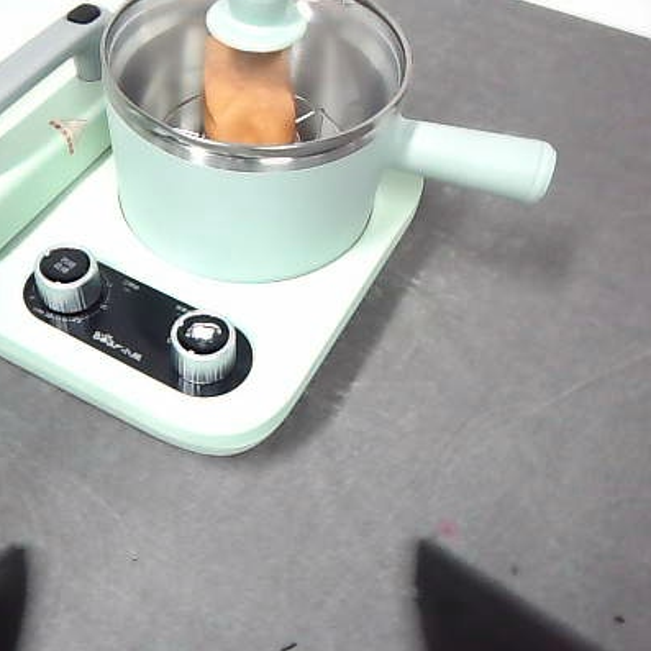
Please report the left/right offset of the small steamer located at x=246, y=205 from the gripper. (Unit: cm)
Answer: Right: 1.4 centimetres.
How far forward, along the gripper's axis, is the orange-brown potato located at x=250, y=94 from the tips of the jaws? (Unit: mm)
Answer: 303 millimetres.
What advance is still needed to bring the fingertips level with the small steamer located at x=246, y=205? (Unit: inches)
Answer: 10.5 inches.
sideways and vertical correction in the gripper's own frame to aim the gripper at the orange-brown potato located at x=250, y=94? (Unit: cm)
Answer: Right: 1.6 centimetres, up: 7.6 centimetres.
